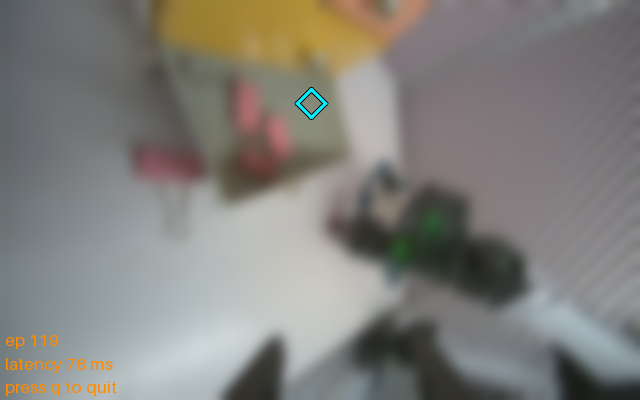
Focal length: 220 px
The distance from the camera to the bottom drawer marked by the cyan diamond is 319 mm.
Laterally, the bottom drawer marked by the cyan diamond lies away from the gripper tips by 37 mm to the left.
